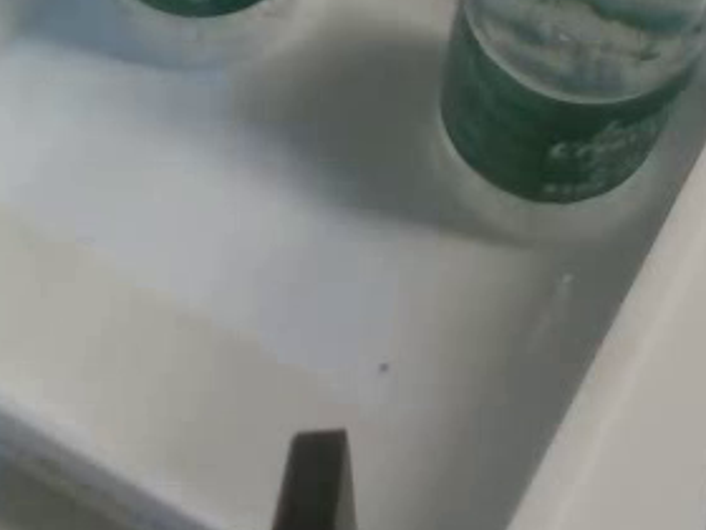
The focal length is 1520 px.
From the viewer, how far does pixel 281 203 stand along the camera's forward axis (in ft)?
1.43

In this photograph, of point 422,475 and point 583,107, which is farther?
point 422,475

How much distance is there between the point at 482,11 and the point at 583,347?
120 millimetres

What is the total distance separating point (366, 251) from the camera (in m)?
0.43

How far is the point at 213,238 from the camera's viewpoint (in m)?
0.43

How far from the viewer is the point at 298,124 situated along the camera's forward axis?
443mm

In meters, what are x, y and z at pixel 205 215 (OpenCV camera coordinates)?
(-0.042, -0.014, 0.432)

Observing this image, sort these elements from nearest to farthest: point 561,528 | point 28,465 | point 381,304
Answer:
point 561,528, point 28,465, point 381,304

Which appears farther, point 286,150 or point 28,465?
point 286,150

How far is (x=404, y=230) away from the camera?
17.06 inches

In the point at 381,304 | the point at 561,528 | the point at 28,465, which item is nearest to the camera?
the point at 561,528

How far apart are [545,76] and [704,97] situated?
0.276 feet

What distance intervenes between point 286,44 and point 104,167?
66 millimetres

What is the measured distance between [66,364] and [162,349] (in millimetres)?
26

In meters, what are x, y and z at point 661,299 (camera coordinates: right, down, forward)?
(0.071, 0.008, 0.350)

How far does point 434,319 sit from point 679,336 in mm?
92

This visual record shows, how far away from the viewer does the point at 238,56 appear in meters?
0.45

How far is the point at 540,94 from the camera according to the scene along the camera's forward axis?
34.7cm

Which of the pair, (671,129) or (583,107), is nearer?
(583,107)

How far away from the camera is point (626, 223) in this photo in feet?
1.42

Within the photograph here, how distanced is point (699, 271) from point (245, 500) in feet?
0.44

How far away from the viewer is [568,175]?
0.39 m

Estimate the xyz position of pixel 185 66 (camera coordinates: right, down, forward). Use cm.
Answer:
(-4.9, -5.8, 44.7)
